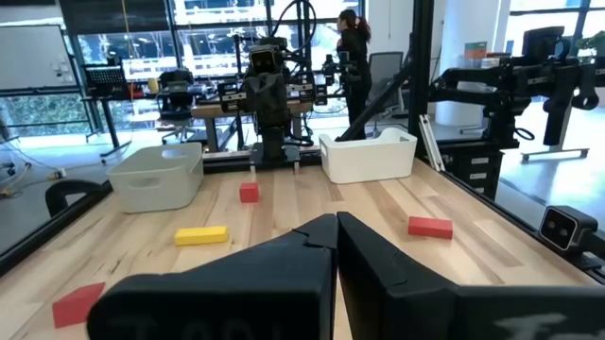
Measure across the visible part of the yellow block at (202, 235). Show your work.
Actual size ≈ 7.9 cm
Opposite edges: (174, 238), (228, 233)
Size in the image = √((228 − 174)² + (238 − 233)²) = 54 px
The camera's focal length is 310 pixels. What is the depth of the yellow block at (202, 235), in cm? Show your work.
Distance from the camera = focal length × actual size / size in the image = 310 × 7.9 / 54 = 45.4 cm
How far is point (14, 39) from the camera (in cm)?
352.6
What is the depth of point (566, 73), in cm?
65.9
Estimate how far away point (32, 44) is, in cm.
356.1
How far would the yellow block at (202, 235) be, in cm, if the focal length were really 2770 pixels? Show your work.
Distance from the camera = focal length × actual size / size in the image = 2770 × 7.9 / 54 = 405.2 cm
